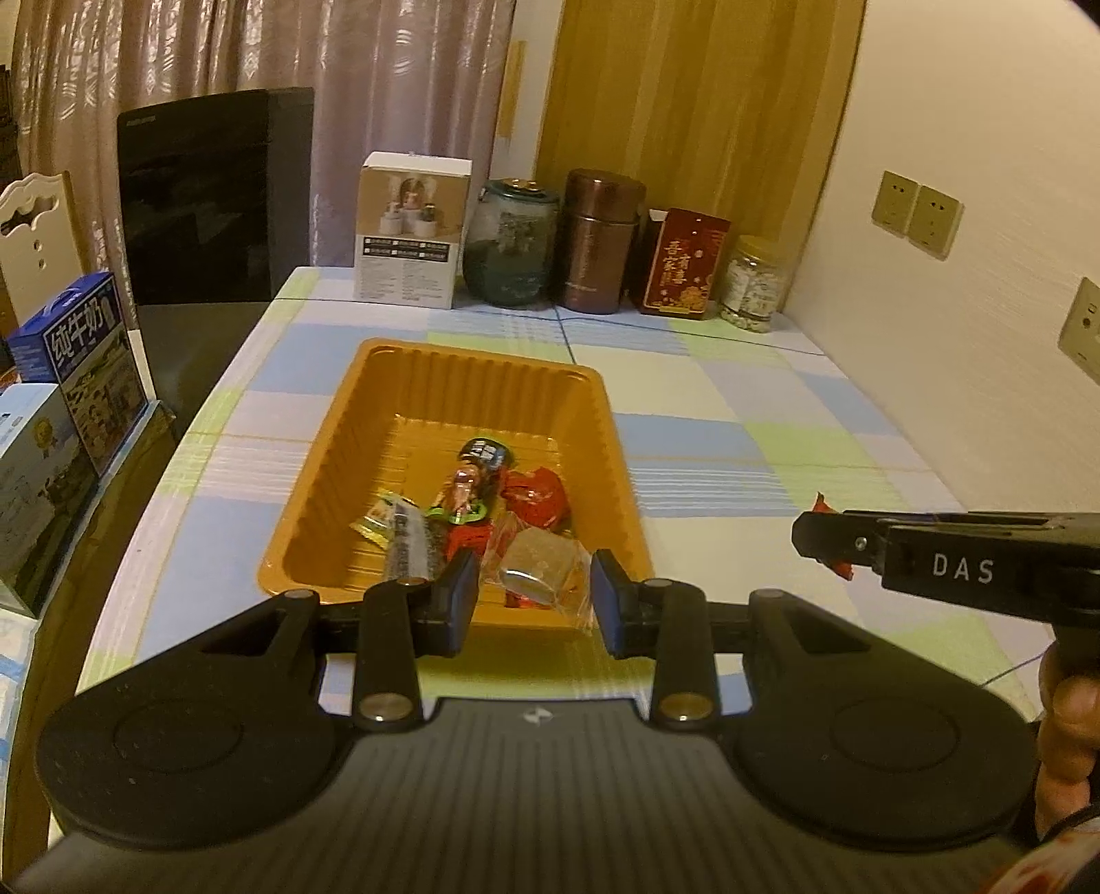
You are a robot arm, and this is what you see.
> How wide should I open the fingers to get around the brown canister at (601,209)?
10.0 cm.
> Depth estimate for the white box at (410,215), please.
56.5 cm.
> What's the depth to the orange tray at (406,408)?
44.9 cm.
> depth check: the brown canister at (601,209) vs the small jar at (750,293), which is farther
The small jar.
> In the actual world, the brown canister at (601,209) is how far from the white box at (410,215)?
24.8 cm.
